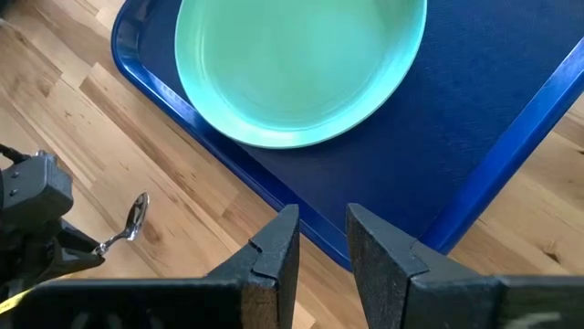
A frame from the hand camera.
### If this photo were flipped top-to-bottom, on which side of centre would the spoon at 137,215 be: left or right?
Left

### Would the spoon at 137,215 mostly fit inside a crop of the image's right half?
No

